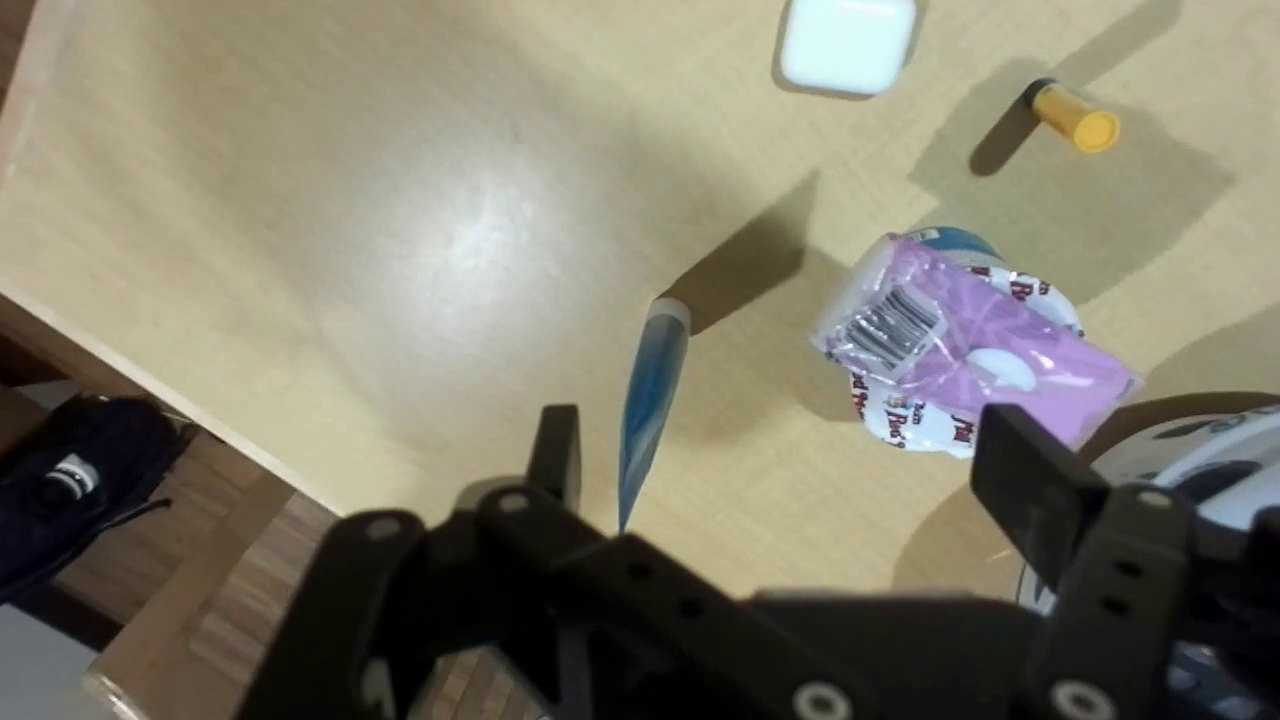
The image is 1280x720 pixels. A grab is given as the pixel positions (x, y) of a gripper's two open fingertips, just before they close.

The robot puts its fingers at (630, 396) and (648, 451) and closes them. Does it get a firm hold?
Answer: No

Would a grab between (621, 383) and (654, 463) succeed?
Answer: No

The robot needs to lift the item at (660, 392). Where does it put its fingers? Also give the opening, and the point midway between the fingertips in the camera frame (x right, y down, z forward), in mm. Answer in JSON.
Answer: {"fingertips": [[604, 445], [680, 443]], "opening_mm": 35, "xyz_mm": [-1, 37, 326]}

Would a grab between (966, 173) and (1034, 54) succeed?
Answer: No

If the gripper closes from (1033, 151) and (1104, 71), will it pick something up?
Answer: Yes

